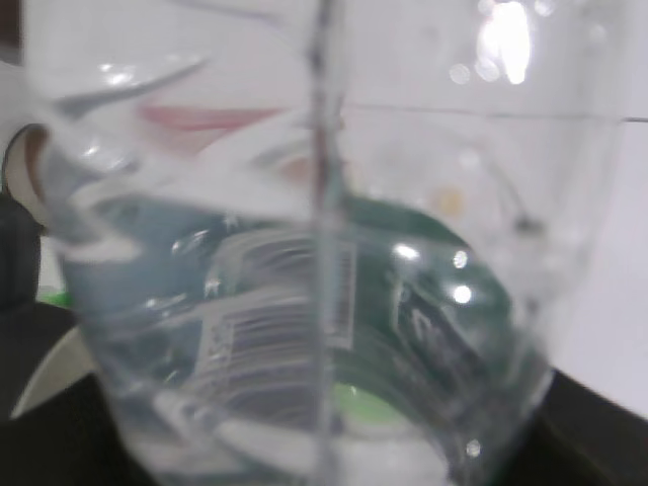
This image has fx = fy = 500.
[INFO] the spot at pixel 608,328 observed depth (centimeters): 33
